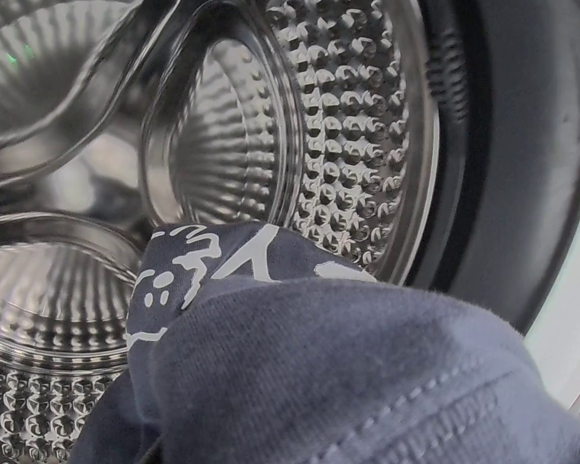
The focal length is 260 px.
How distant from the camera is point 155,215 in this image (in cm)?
23.7

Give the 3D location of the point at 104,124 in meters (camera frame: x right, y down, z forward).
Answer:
(-0.151, -0.099, 0.180)

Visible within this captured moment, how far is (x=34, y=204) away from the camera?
0.532 ft

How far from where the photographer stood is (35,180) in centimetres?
15.6

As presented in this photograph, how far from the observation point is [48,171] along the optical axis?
16.0 cm

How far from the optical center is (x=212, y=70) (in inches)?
9.94

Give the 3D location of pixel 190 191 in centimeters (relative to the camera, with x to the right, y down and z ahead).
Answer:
(-10.4, -4.6, 26.5)

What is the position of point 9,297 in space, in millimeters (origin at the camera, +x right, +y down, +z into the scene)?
(-288, 61, 165)

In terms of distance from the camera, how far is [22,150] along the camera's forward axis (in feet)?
0.465

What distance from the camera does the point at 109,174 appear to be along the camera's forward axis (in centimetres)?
19.9

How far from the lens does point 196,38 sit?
0.756ft

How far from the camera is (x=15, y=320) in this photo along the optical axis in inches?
6.63

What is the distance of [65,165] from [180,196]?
0.117 meters
